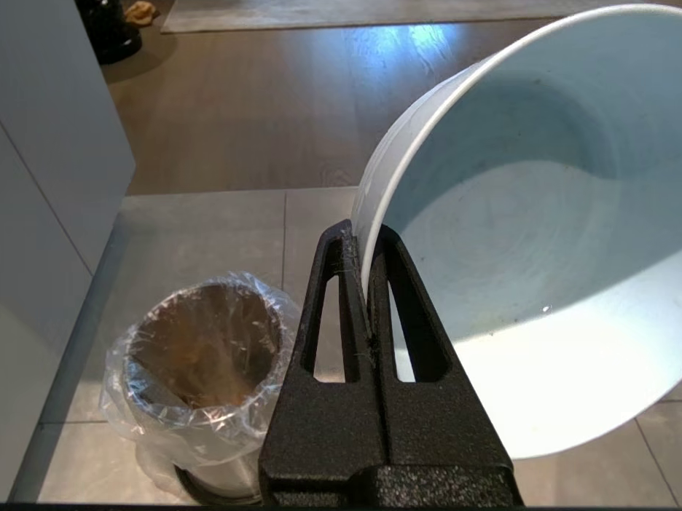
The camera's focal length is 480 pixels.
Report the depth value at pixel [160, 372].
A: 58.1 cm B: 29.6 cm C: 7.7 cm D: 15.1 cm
A: 58.1 cm

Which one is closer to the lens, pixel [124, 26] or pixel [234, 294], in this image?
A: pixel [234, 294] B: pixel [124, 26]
A: pixel [234, 294]

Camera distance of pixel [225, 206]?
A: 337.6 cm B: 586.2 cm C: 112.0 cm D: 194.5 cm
C: 112.0 cm

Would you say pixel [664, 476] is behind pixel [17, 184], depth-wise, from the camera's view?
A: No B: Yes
B: Yes

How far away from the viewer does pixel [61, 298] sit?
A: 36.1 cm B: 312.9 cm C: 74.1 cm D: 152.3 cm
C: 74.1 cm

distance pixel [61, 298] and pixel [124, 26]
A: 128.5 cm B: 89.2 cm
A: 128.5 cm

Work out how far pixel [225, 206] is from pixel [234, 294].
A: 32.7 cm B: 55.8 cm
B: 55.8 cm

